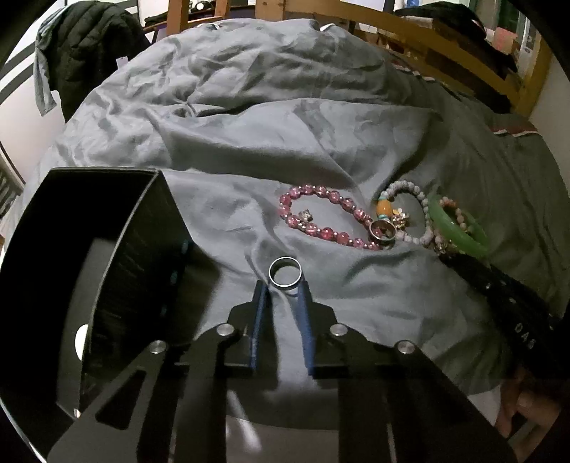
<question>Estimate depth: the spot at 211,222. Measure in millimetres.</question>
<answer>143 mm</answer>
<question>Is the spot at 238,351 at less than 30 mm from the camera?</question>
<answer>no</answer>
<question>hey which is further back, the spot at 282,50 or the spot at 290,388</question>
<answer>the spot at 282,50</answer>
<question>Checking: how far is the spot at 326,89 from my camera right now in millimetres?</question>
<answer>197 mm</answer>
